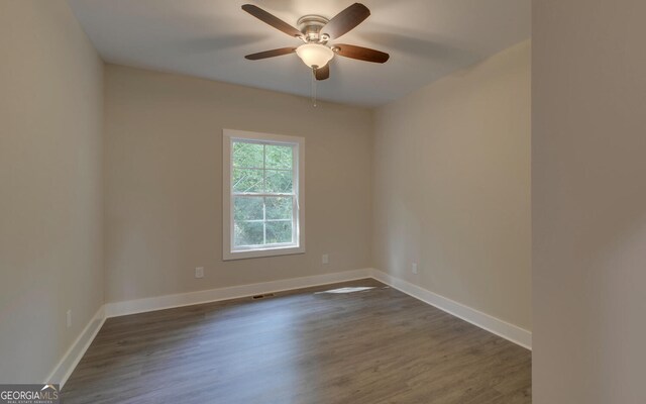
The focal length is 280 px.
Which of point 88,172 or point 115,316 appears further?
point 115,316

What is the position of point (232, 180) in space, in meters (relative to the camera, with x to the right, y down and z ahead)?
(-1.13, -0.27, 3.53)

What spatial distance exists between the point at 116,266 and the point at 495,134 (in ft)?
13.2

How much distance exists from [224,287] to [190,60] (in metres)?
2.54

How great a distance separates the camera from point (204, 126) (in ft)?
10.9

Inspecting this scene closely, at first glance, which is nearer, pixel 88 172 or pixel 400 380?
pixel 400 380

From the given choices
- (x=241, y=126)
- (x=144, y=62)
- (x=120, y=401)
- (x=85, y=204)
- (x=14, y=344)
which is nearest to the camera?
(x=14, y=344)

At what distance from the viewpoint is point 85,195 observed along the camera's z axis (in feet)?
7.84

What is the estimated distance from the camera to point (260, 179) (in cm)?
372

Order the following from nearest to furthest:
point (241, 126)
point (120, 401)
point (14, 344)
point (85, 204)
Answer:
point (14, 344) < point (120, 401) < point (85, 204) < point (241, 126)

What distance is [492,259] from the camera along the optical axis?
2.69 m

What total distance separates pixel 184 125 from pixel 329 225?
88.2 inches

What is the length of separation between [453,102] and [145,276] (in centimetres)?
384

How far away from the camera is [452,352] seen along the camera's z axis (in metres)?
2.29

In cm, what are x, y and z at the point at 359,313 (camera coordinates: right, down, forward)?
(39, 119, 302)

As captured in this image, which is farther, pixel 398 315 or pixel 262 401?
pixel 398 315

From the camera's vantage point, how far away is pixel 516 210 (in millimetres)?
2482

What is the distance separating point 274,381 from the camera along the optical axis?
6.29 feet

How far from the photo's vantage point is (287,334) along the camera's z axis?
2.56 m

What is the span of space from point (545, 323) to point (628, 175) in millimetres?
560

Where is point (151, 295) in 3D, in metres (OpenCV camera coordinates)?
(-1.89, 1.03, 3.11)

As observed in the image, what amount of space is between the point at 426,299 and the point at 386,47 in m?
2.78

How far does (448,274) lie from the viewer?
3127 millimetres
